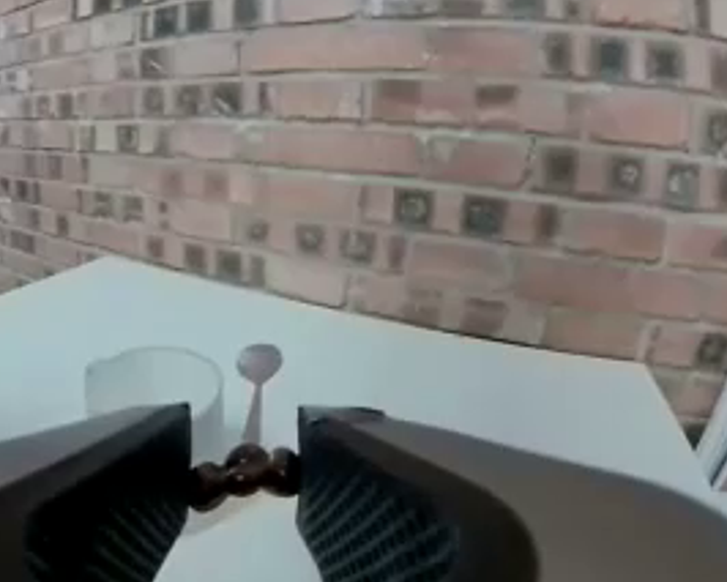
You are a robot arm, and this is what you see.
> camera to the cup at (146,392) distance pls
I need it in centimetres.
approximately 25.8 centimetres
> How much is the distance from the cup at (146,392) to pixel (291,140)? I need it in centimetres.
approximately 36.6 centimetres
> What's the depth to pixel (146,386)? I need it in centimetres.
approximately 25.7 centimetres
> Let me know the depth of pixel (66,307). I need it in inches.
approximately 18.0 inches
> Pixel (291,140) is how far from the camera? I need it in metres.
approximately 0.502 metres
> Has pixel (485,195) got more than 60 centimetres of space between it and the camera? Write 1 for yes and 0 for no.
0
